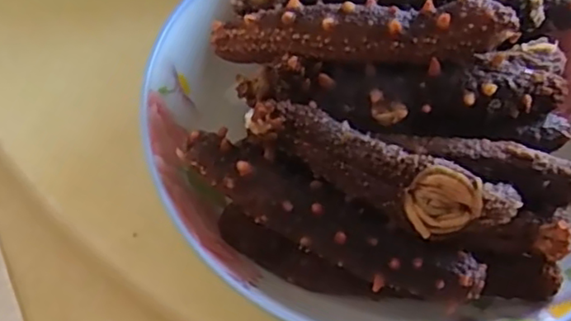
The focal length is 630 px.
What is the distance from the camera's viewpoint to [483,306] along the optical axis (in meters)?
0.23

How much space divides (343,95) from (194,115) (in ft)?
0.23

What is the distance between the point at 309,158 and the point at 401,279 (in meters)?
0.05

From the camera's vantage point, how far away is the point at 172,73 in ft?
0.84

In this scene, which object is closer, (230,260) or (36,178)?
(230,260)

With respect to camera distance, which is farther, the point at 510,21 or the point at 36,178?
the point at 36,178

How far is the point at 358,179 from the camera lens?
20.6 centimetres

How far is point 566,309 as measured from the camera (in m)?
0.21

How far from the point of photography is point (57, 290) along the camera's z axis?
0.27 m

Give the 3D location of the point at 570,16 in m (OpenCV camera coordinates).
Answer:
(0.122, -0.061, 0.269)

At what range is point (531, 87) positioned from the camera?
22.9cm

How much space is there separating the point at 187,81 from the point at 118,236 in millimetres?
69

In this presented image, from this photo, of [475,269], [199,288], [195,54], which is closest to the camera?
[475,269]

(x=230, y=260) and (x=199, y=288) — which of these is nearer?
(x=230, y=260)

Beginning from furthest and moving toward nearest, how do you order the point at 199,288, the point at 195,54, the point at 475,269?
the point at 195,54 → the point at 199,288 → the point at 475,269

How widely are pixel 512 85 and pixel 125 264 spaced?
15.9 cm

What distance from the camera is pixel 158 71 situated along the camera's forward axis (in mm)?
246

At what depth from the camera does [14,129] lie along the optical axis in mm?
274

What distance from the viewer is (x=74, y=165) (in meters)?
0.27

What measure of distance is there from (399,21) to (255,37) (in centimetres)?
5.2

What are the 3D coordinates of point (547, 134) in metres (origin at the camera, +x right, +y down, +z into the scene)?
(0.099, -0.010, 0.239)

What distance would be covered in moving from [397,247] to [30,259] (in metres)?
0.17

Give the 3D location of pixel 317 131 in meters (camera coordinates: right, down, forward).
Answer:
(0.011, -0.010, 0.210)
